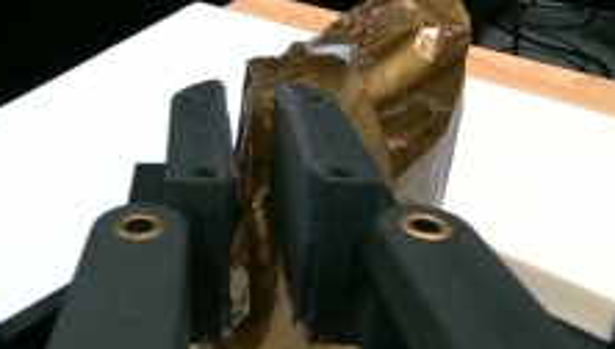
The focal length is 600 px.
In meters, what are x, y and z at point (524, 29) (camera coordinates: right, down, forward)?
(0.614, -0.424, 1.834)

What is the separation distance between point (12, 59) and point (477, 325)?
1254 mm

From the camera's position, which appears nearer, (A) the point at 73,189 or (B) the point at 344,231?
(B) the point at 344,231

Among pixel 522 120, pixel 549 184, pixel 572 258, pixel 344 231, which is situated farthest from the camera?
pixel 522 120

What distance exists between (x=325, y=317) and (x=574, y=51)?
1.823m

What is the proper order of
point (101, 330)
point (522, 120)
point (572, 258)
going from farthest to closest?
1. point (522, 120)
2. point (572, 258)
3. point (101, 330)

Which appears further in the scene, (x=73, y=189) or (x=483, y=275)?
(x=73, y=189)

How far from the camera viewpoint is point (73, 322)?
5.4 cm

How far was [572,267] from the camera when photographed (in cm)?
31.9

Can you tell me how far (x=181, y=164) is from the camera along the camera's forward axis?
0.265 ft

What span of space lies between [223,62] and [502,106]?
21.0 cm

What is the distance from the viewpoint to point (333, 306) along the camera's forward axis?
3.30 inches

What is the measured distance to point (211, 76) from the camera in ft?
1.547

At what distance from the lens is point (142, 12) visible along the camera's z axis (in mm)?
1352

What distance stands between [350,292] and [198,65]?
426 mm

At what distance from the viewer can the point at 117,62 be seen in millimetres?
495

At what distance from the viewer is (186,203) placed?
0.078 metres

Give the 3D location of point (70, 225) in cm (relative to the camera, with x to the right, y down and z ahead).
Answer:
(-14.2, 3.2, 34.9)

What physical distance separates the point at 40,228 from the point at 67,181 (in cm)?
4.4

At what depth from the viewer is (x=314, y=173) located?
0.259 ft

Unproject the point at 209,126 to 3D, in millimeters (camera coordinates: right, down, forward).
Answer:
(-15, -7, 92)

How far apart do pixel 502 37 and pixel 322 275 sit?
6.084 ft

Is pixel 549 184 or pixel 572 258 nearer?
pixel 572 258
